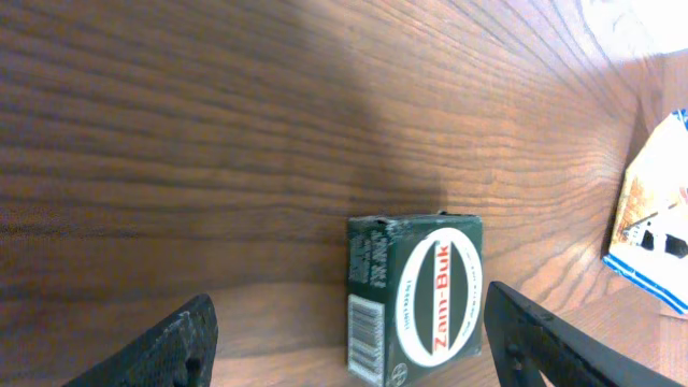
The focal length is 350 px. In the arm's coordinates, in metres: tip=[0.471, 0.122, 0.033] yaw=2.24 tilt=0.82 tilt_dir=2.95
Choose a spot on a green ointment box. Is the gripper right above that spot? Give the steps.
Green ointment box: pixel (414, 289)
Spot straight below the gripper: (276, 296)
Offset right in the image ≈ 0.041 m
Offset up in the image ≈ 0.002 m
Image right, in the arm's axes = (cos(yaw), sin(yaw)) = (cos(2.24), sin(2.24)) = (-0.620, 0.784)
Image up, in the arm's axes = (-sin(yaw), cos(yaw)) = (-0.784, -0.620)
Move = offset right · image right + offset up · image up = 0.041 · (-0.620, 0.784) + 0.002 · (-0.784, -0.620) = (-0.027, 0.031) m
Goal = tip + move = (0.471, 0.122) + (-0.027, 0.031) = (0.444, 0.153) m
Length of the move = √((-0.027)² + 0.031²) = 0.041 m
Lined up (within 0.02 m)? 0.041 ≥ 0.02, so no
